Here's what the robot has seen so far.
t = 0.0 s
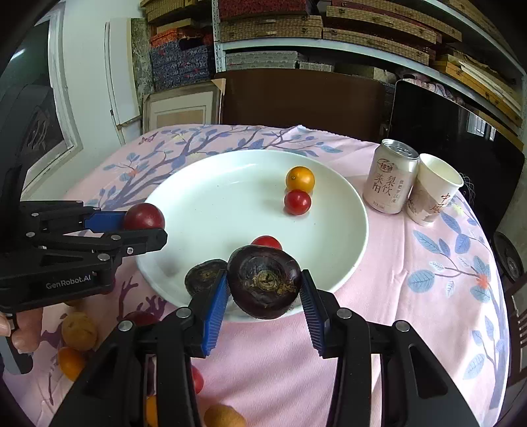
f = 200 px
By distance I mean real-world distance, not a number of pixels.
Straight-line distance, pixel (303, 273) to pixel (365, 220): 11.3 cm.
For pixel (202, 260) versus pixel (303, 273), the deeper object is pixel (202, 260).
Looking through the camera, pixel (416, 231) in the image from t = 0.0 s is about 21.4 cm away.
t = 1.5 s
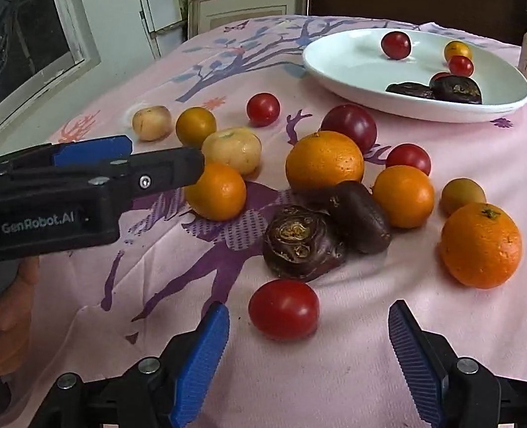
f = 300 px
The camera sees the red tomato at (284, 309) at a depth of 12.2 cm.
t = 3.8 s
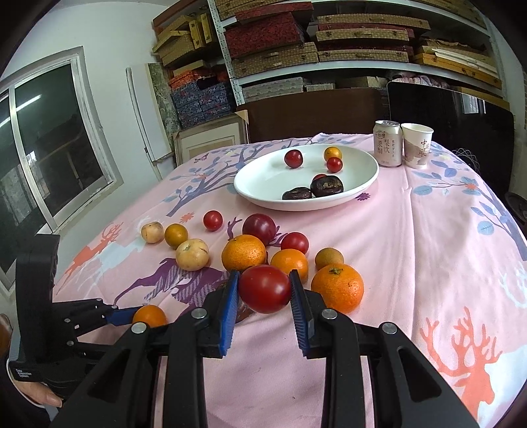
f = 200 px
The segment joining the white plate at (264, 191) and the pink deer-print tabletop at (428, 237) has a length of 27.2 cm.
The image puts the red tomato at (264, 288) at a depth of 10.1 cm.
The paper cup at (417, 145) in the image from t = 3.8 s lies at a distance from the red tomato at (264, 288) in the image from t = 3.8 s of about 39.1 cm.
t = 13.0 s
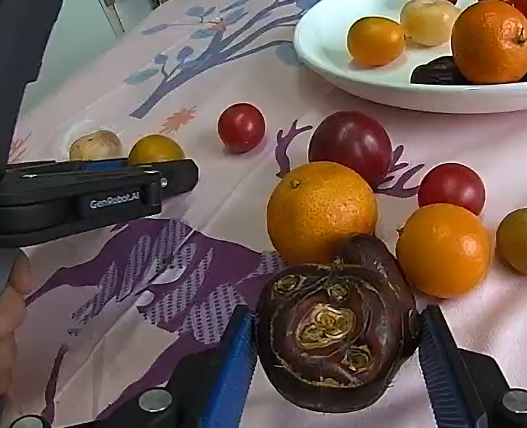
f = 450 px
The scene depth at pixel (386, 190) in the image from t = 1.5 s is 15.2 cm.
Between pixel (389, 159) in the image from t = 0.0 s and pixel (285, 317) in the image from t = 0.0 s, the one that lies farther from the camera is pixel (389, 159) in the image from t = 0.0 s.
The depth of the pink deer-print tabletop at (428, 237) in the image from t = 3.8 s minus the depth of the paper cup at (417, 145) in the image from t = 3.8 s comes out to -10.1 cm.
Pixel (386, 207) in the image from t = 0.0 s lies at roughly 23.4 cm from the camera.
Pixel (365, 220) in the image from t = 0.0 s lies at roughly 18.7 cm from the camera.
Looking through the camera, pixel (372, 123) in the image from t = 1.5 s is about 19.6 cm away.
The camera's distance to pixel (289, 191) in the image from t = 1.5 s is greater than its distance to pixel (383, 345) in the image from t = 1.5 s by 8.0 cm.
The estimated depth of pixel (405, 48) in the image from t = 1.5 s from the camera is 30.6 cm.
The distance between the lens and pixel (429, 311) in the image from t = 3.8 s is 12.1 cm.
